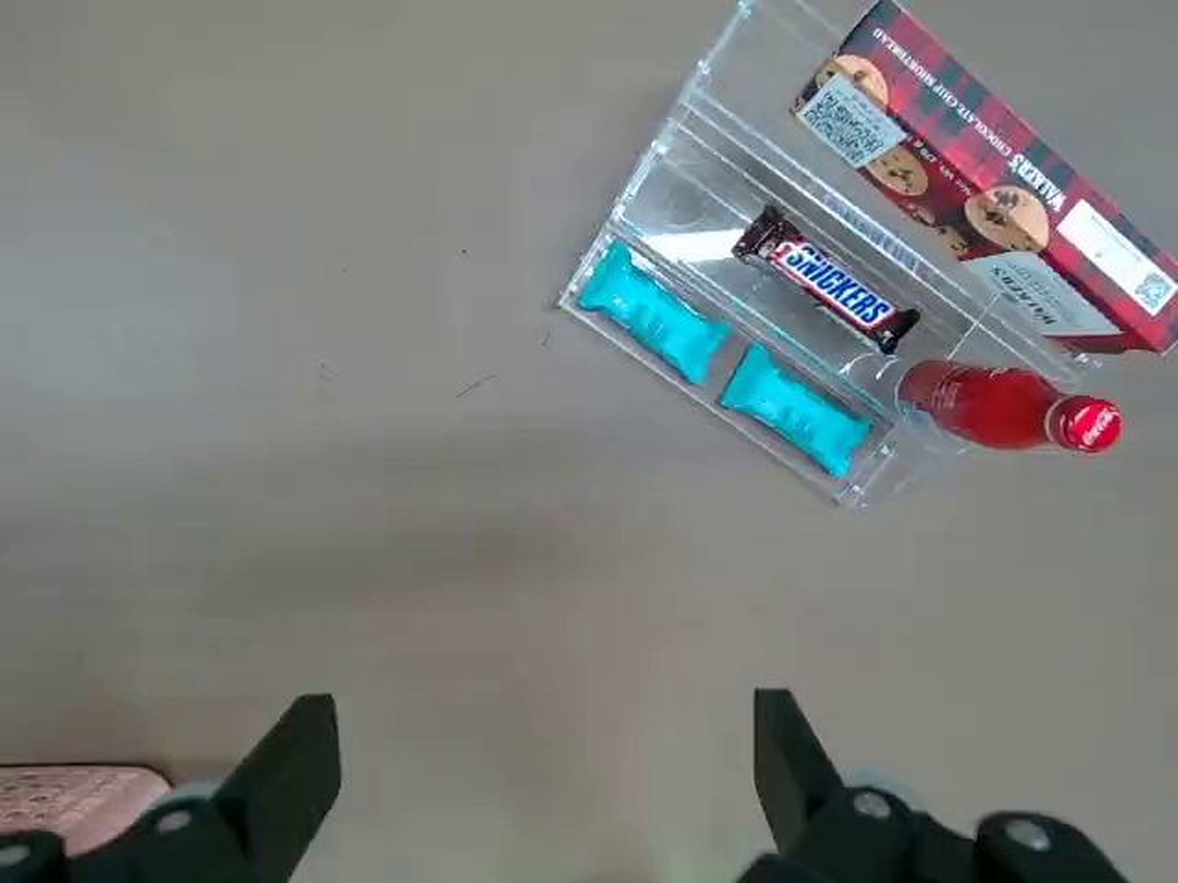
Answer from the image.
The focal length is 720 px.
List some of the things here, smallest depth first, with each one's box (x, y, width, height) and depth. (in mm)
red cookie box: [795, 0, 383, 353], 358 mm
red bottle: [898, 361, 225, 92], 427 mm
turquoise wrapped snack: [578, 241, 153, 143], 567 mm
clear plastic tray: [560, 0, 535, 506], 580 mm
pink textured object: [0, 765, 171, 90], 580 mm
turquoise wrapped snack: [720, 344, 151, 134], 581 mm

